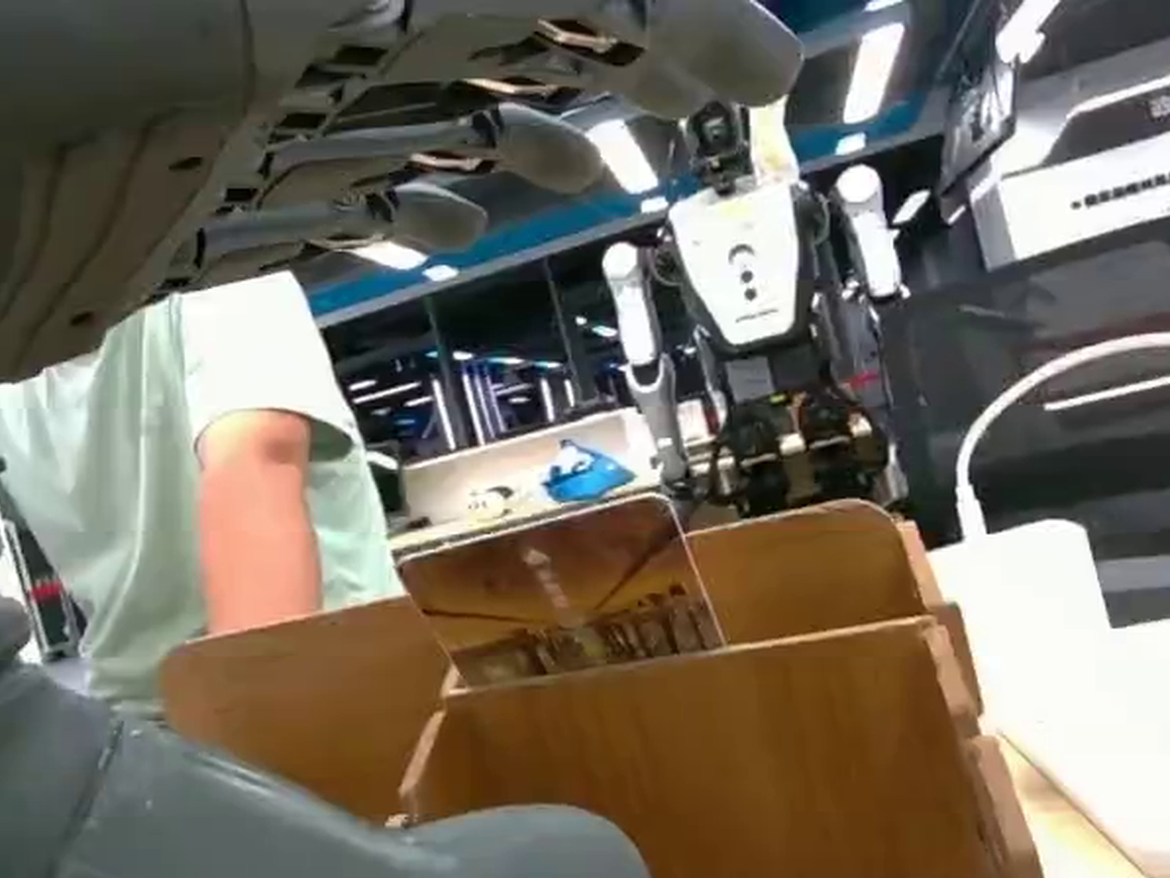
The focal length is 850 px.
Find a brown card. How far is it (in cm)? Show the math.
Pixel: (568, 594)
Edge pixels: (436, 632), (693, 567)
Span in the image = sqrt((693 - 436)**2 + (632 - 567)**2) = 265 px
Real span ~ 5.1 cm
Depth = focal length * real span / span in the image = 850 * 5.1 / 265 = 16.4 cm
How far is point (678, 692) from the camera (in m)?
0.155
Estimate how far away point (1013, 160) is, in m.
5.168
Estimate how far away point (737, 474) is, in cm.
234.0
